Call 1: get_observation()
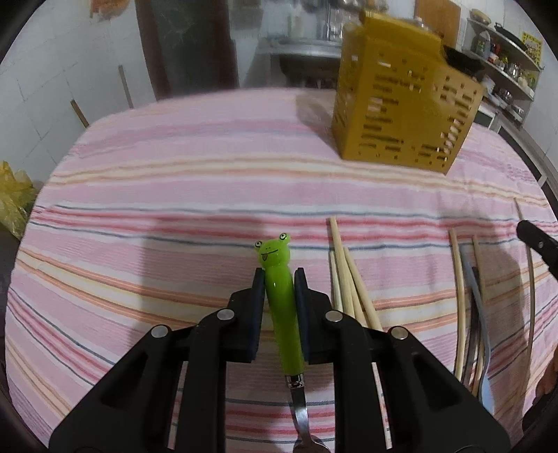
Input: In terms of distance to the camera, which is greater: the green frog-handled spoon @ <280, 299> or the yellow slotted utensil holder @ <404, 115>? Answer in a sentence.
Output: Checking the green frog-handled spoon @ <280, 299> against the yellow slotted utensil holder @ <404, 115>, the farther from the camera turns out to be the yellow slotted utensil holder.
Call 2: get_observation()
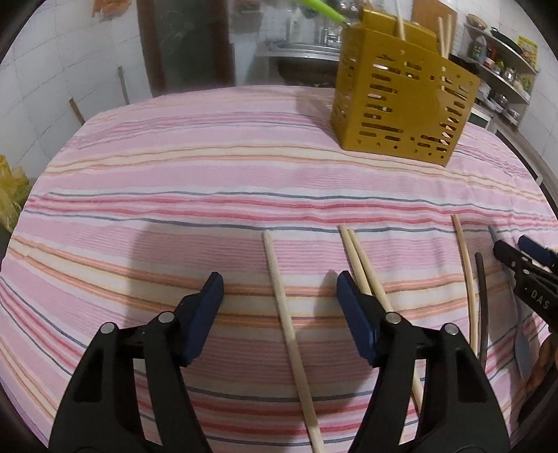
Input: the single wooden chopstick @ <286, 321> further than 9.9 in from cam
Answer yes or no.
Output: No
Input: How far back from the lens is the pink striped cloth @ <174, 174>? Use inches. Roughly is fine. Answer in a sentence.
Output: The range from the camera to the pink striped cloth @ <174, 174> is 7 in.
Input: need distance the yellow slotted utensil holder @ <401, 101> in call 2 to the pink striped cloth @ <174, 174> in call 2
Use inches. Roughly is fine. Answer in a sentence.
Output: The pink striped cloth @ <174, 174> in call 2 lies at a distance from the yellow slotted utensil holder @ <401, 101> in call 2 of about 9 in.
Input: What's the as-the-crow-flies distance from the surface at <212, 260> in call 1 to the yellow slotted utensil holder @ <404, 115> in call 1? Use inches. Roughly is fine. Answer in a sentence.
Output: The direct distance between the surface at <212, 260> in call 1 and the yellow slotted utensil holder @ <404, 115> in call 1 works out to 8 in.
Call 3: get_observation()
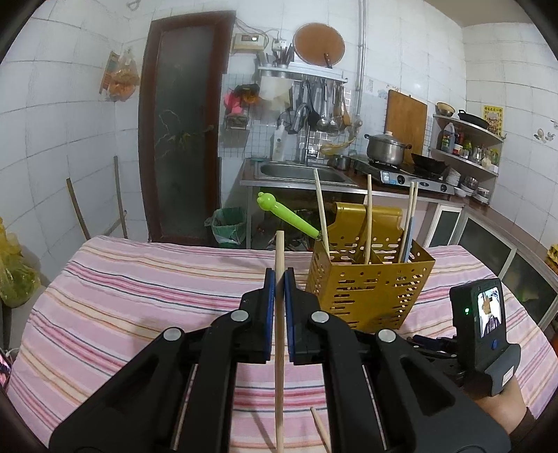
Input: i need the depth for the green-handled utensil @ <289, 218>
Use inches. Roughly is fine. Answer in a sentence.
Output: The green-handled utensil @ <289, 218> is at a depth of 9 in.
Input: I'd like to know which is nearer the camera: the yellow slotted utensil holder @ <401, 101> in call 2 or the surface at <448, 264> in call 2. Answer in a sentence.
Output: Looking at the yellow slotted utensil holder @ <401, 101> in call 2 and the surface at <448, 264> in call 2, the camera sits closer to the surface at <448, 264> in call 2.
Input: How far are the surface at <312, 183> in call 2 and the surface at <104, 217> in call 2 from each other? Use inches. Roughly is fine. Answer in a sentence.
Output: Between the surface at <312, 183> in call 2 and the surface at <104, 217> in call 2, the distance is 7 in.
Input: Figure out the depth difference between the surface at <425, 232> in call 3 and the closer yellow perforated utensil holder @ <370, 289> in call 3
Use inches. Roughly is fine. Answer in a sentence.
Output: The additional distance from the camera to the surface at <425, 232> in call 3, beyond the yellow perforated utensil holder @ <370, 289> in call 3, is 39 in.
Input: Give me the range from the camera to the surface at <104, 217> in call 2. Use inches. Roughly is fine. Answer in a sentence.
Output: Along the camera's viewing axis, the surface at <104, 217> in call 2 is 6 in out.
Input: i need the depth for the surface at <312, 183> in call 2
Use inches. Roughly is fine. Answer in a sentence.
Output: The distance from the camera to the surface at <312, 183> in call 2 is 7 in.
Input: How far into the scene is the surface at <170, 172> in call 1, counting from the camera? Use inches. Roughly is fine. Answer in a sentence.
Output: Measured from the camera, the surface at <170, 172> in call 1 is 8 in away.
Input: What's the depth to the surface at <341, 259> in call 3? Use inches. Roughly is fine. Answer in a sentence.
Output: The photo places the surface at <341, 259> in call 3 at a depth of 11 in.
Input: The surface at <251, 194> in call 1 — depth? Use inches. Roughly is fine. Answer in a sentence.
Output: Seen from the camera, the surface at <251, 194> in call 1 lies at a depth of 7 in.
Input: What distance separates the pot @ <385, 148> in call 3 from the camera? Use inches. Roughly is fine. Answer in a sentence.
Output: The camera's distance to the pot @ <385, 148> in call 3 comes out to 43 in.
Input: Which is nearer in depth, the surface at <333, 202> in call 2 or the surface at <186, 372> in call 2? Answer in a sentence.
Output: For the surface at <333, 202> in call 2 versus the surface at <186, 372> in call 2, closer to the camera is the surface at <186, 372> in call 2.
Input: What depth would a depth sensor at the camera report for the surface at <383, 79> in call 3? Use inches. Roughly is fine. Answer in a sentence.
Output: From the look of it, the surface at <383, 79> in call 3 is 49 in from the camera.
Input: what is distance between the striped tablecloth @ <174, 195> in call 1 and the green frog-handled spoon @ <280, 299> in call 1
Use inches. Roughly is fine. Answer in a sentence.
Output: The actual distance between the striped tablecloth @ <174, 195> in call 1 and the green frog-handled spoon @ <280, 299> in call 1 is close to 5 in.
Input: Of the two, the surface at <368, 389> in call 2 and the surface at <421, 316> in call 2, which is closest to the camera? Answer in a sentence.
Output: Between the surface at <368, 389> in call 2 and the surface at <421, 316> in call 2, the one that comes first in depth is the surface at <368, 389> in call 2.
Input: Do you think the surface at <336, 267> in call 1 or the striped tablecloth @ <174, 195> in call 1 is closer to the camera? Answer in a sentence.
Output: Of the surface at <336, 267> in call 1 and the striped tablecloth @ <174, 195> in call 1, the camera is closer to the surface at <336, 267> in call 1.
